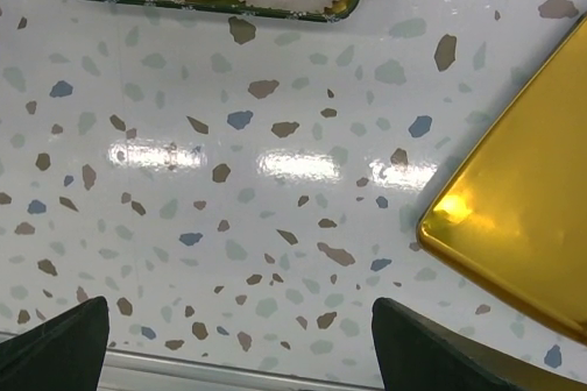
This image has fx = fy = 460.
With a barrier placed midway between the gold lid at (531,236) and the metal rail at (211,386), which side of it in the image, left or right, would the arm reach to grab the metal rail at (211,386)?
Answer:
left
Reading across the image the way English is read, which one comes earlier, the metal rail at (211,386) or the gold lid at (531,236)?
Answer:
the metal rail
